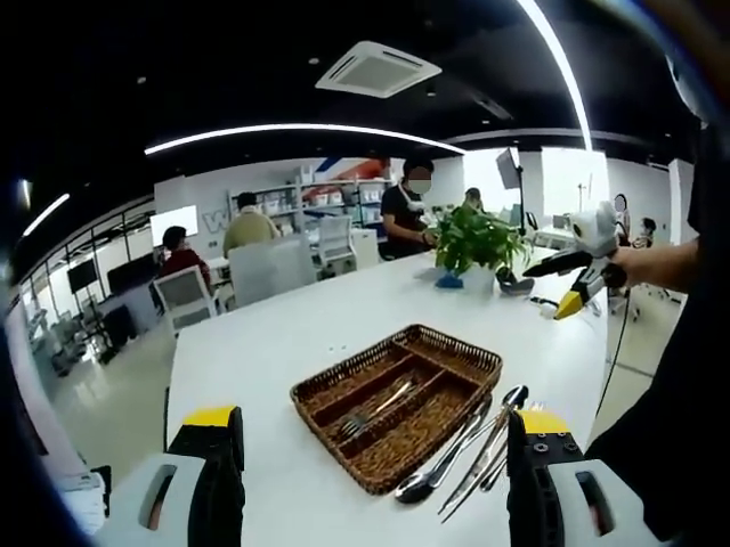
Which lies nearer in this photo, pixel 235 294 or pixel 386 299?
pixel 386 299

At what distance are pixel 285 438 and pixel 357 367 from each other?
0.22 metres

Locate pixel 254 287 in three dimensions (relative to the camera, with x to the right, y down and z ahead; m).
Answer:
(-0.616, -0.033, 1.098)

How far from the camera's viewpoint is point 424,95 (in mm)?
2613

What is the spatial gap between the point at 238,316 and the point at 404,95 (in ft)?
11.71

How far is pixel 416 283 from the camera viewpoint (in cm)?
103.8

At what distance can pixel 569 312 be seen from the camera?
0.24 m

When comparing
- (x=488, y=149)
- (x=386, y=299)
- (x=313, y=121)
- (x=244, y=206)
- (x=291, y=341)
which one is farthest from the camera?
(x=488, y=149)

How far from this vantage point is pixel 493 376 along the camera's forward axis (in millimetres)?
394

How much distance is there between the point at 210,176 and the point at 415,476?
196.46 inches

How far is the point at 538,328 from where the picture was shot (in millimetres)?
588

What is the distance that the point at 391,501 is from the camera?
0.24 metres

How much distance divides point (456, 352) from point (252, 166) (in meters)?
4.82

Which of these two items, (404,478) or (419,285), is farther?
(419,285)

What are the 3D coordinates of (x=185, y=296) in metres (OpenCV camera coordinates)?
(-1.514, 0.020, 1.452)

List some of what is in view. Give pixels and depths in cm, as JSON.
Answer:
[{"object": "brown wicker tray", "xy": [456, 347], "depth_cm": 51.8}, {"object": "potted plant", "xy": [473, 242], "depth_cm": 75.7}, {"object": "white table", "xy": [274, 342], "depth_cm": 66.2}]

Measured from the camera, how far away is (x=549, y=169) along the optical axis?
3630 millimetres

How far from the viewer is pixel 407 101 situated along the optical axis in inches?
111.58
